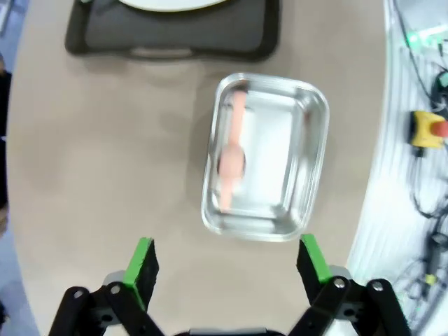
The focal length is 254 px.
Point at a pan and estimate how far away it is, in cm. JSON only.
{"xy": [280, 140], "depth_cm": 32.8}
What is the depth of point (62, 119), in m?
0.316
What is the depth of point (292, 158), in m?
0.332
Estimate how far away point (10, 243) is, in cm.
127.0
